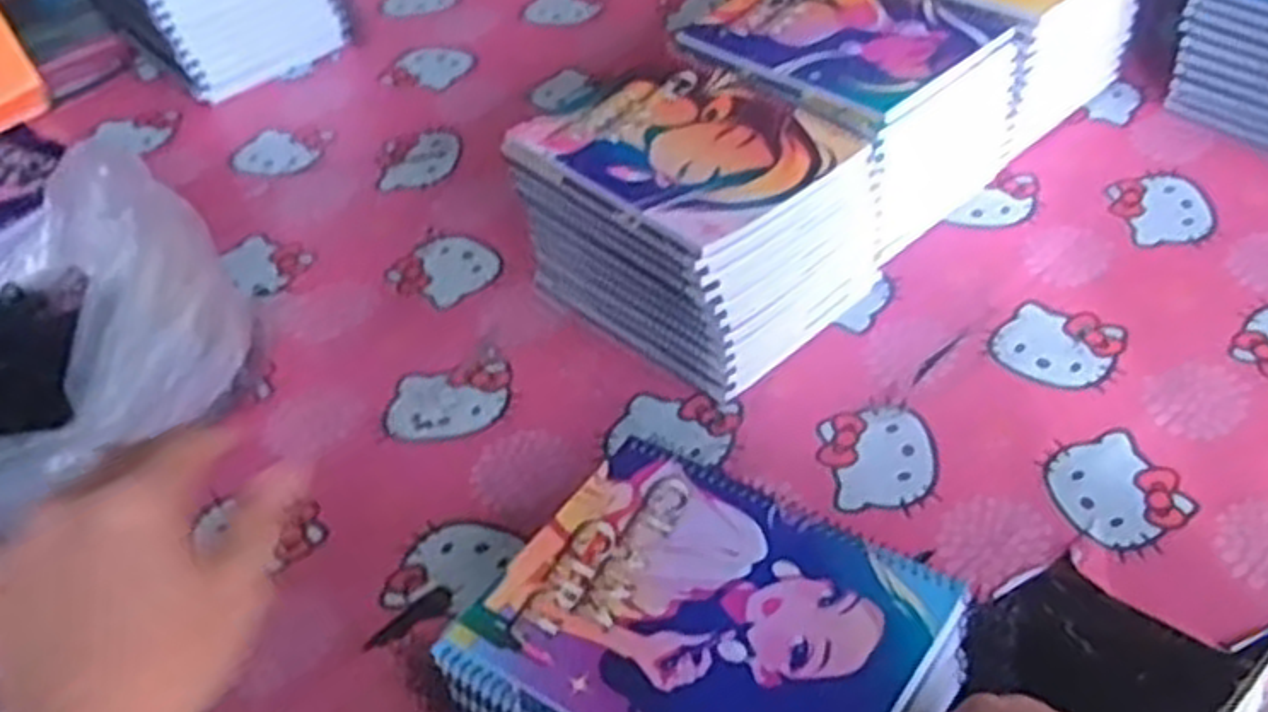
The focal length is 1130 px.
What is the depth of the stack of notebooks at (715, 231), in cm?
75.7
